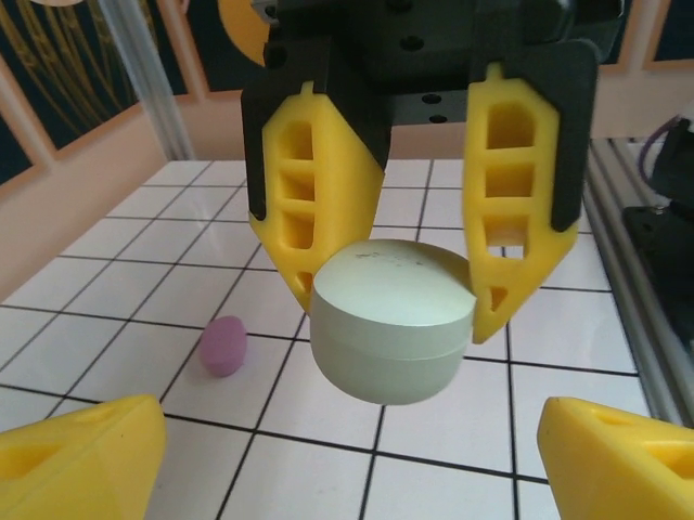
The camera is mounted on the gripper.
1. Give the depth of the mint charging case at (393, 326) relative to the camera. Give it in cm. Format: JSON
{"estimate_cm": 8.9}
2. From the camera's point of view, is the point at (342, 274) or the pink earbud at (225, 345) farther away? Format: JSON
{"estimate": "pink earbud at (225, 345)"}
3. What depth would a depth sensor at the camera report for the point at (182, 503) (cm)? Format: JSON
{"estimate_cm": 31.2}
